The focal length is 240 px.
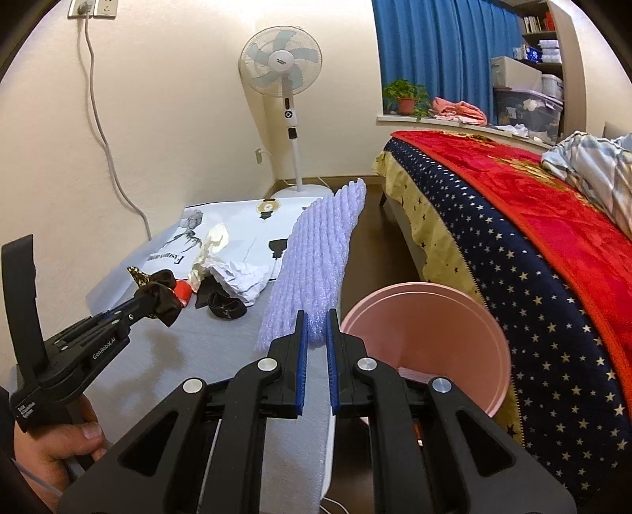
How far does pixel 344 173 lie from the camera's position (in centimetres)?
161.4

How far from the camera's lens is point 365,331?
0.36m

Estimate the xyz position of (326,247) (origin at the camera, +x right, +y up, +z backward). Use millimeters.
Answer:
(7, 8, -159)

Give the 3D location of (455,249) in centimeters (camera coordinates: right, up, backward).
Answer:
(26.7, 2.0, -41.0)

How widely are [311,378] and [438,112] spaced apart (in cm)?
190.9

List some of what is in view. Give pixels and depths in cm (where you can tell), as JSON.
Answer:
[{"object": "standing fan", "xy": [288, 79], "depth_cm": 104.4}, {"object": "cable", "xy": [100, 129]}, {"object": "lilac foam sheet", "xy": [316, 269], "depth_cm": 14.8}, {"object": "pink bin", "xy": [431, 336], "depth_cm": 38.2}, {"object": "black band", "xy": [225, 308]}]

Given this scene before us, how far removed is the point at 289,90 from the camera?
1.11 m

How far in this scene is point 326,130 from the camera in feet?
4.71

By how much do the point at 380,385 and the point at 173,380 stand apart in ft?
1.00

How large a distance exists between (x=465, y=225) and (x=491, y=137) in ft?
5.30

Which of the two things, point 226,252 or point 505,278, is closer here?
point 505,278

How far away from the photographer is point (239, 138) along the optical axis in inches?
41.89

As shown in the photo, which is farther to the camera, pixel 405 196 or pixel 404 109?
pixel 404 109

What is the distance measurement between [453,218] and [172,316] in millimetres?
481

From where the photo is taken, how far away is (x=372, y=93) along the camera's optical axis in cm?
126.8

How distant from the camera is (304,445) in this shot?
18.7cm

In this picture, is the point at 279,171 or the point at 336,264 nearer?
the point at 336,264

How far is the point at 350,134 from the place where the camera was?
4.755ft
